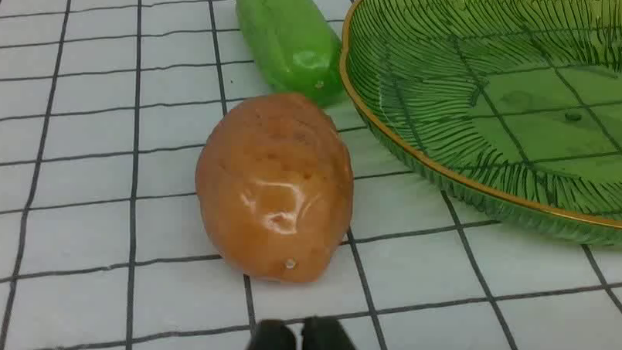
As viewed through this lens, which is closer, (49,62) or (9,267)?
(9,267)

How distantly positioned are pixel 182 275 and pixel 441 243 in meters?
0.11

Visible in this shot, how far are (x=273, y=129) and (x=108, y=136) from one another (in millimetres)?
127

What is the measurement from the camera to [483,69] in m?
0.41

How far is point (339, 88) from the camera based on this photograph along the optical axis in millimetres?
367

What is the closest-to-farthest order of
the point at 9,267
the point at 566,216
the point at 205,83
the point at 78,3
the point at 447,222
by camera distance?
the point at 566,216 → the point at 9,267 → the point at 447,222 → the point at 205,83 → the point at 78,3

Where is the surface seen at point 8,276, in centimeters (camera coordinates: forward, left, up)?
(28.4, 12.5, -4.2)

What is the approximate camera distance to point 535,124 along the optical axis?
0.37 m

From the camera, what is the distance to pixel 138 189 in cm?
32.7

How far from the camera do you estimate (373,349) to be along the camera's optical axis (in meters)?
0.26

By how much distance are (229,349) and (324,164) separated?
7.8 centimetres

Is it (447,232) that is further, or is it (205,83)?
(205,83)

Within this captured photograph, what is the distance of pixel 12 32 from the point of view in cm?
43.7

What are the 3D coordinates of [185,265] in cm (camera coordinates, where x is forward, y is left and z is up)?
(29.0, 5.3, -3.8)

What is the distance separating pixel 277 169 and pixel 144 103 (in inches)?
6.06

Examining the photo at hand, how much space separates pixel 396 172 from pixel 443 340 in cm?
9.7

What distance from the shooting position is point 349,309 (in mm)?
275

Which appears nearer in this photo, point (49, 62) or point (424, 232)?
point (424, 232)

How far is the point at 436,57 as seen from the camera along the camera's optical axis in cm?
41.0

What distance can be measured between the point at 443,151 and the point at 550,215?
91 mm

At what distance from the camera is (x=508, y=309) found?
0.28 m

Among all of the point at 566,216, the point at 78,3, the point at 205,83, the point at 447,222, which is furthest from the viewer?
the point at 78,3

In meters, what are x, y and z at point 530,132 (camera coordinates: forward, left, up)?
(0.362, -0.112, 0.022)
